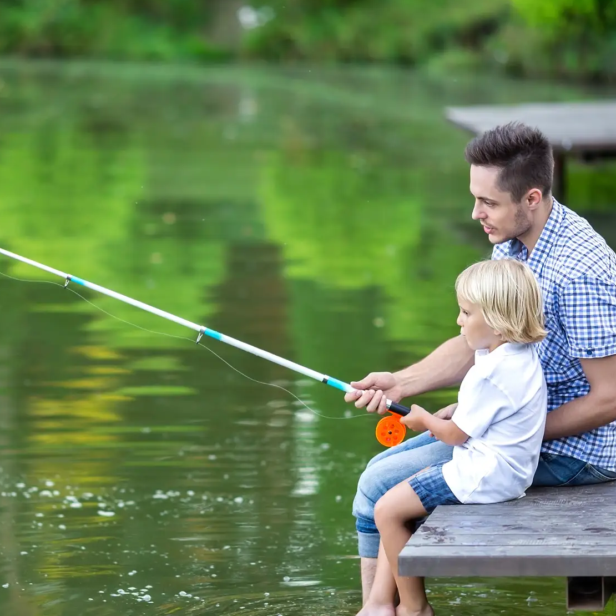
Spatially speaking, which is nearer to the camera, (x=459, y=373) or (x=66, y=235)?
(x=459, y=373)

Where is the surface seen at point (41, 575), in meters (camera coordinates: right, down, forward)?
(-0.78, 0.79, 10.22)

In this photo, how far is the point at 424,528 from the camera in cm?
792

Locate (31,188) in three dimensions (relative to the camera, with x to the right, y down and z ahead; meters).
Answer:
(-2.49, -1.08, 31.28)

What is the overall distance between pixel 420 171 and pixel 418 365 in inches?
997

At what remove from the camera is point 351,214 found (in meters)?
28.0

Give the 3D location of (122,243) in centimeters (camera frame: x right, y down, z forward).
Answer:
(-132, -46, 2476)

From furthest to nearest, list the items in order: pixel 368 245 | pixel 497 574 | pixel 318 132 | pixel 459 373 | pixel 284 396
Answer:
pixel 318 132 > pixel 368 245 > pixel 284 396 > pixel 459 373 > pixel 497 574

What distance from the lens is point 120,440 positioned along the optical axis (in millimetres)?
13499

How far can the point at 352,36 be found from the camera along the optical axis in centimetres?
7623

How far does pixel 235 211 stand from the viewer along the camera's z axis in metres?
28.5

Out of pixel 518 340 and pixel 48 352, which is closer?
pixel 518 340

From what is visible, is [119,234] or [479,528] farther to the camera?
[119,234]

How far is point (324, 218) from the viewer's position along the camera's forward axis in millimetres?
27521

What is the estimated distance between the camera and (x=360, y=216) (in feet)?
90.7

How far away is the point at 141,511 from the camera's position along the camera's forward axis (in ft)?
38.0

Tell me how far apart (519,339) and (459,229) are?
18.1 m

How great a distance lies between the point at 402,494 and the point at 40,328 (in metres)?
9.83

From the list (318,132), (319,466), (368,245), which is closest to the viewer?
(319,466)

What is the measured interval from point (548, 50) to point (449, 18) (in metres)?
14.2

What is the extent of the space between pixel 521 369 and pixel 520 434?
17 centimetres

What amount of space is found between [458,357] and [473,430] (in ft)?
3.35

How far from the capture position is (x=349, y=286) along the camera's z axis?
20985mm
